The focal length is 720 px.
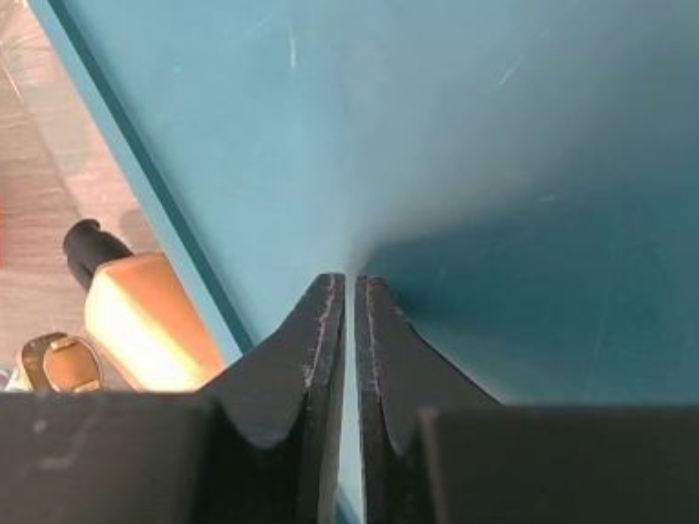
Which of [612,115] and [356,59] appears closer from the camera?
[612,115]

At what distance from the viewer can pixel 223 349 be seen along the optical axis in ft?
0.541

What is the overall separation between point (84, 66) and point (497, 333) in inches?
4.51

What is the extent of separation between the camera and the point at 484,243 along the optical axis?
0.425 feet

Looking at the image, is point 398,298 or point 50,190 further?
point 50,190

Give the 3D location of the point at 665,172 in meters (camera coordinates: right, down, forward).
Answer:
(0.050, -0.014, 0.112)

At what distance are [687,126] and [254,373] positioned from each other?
0.075 m

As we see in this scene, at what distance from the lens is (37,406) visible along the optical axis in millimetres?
36

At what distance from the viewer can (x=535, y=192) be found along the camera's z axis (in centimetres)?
12.3

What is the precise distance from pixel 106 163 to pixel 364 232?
0.319 metres

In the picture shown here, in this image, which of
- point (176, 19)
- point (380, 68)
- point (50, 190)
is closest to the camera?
point (380, 68)

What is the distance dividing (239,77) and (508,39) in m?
0.060

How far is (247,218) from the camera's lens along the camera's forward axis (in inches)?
6.20

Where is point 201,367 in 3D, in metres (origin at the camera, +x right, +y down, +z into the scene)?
(-0.050, 0.036, 0.249)

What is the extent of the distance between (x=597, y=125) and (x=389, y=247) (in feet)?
0.150

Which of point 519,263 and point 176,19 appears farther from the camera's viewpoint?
point 176,19

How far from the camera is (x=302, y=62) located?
5.56 inches

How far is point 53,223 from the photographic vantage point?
46.6 cm

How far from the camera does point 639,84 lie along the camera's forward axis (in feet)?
0.363

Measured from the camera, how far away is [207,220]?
164 mm

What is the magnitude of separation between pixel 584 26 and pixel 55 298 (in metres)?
0.444

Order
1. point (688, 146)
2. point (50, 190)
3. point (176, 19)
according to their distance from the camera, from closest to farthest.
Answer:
point (688, 146) < point (176, 19) < point (50, 190)

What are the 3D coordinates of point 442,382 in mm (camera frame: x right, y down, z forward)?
(12, 15, 91)
